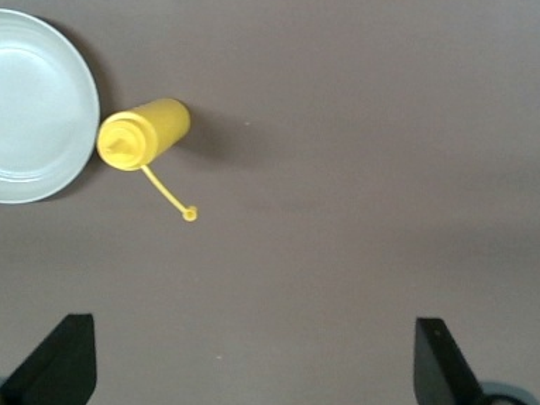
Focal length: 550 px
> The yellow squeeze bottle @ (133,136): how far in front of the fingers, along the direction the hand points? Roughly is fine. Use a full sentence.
Measured along the approach axis, the fingertips are short of the yellow squeeze bottle @ (133,136) by 26 cm.
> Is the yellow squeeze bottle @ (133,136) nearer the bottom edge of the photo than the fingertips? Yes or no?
No.
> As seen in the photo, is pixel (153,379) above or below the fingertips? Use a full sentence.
Pixel (153,379) appears below the fingertips in the photo.
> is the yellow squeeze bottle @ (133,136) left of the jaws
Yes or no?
Yes.
